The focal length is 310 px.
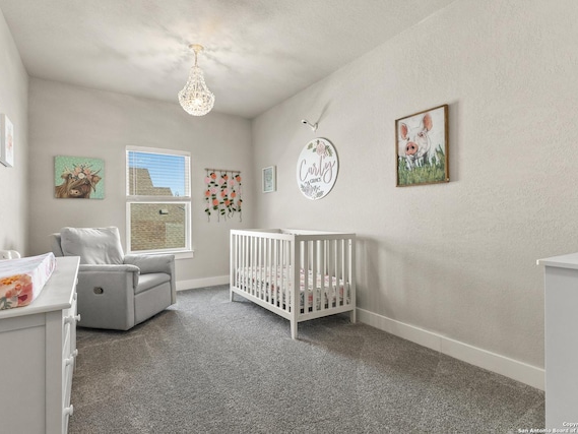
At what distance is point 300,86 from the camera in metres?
3.40

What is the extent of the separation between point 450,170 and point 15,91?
343 centimetres

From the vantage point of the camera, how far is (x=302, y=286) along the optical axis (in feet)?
8.34

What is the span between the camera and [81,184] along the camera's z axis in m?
3.30

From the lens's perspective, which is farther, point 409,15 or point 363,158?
point 363,158

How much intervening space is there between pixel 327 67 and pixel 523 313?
247 centimetres

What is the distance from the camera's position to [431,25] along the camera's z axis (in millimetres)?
2233

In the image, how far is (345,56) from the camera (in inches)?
109

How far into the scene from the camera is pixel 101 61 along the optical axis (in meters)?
2.76

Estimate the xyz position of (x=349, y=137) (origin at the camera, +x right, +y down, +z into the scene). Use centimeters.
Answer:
(56, -73, 288)

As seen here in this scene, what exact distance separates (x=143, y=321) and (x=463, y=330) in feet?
8.23

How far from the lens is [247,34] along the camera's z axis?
7.80ft

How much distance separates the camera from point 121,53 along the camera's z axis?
262 centimetres

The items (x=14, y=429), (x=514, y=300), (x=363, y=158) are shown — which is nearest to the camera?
(x=14, y=429)

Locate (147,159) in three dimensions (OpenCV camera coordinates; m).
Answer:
(-1.71, -0.70, 3.72)

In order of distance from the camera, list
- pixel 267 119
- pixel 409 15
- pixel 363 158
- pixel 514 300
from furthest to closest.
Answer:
pixel 267 119
pixel 363 158
pixel 409 15
pixel 514 300

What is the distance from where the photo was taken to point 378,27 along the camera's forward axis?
7.73ft

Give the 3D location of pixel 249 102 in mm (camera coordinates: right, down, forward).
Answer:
(-491, -1413, 3824)

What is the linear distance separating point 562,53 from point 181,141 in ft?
11.7

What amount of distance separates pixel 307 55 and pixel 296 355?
2.44 meters

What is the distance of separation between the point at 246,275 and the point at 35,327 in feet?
7.72

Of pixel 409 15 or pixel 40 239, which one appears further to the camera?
pixel 40 239
